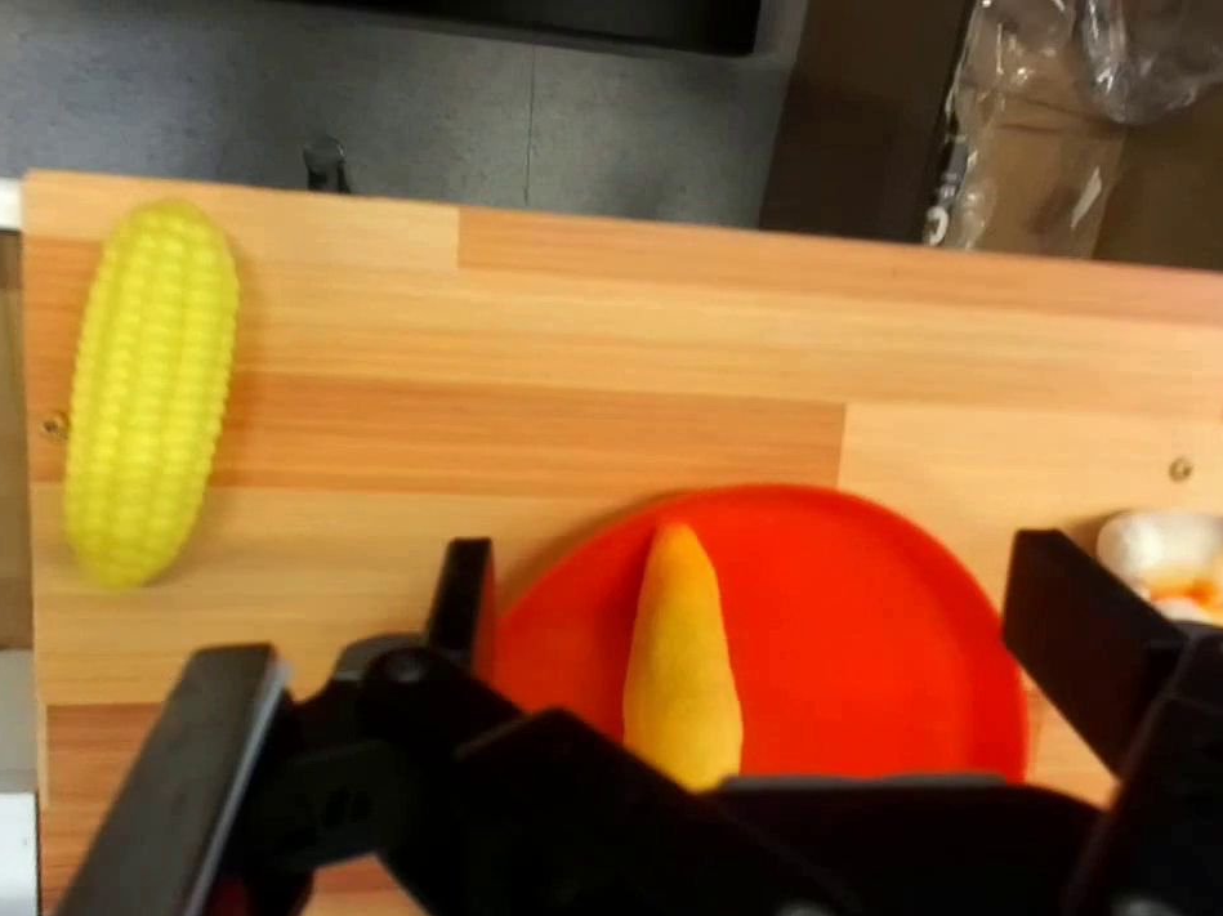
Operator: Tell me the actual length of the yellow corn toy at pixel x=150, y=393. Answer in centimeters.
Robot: 9 cm
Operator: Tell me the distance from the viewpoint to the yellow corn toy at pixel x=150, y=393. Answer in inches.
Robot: 9 in
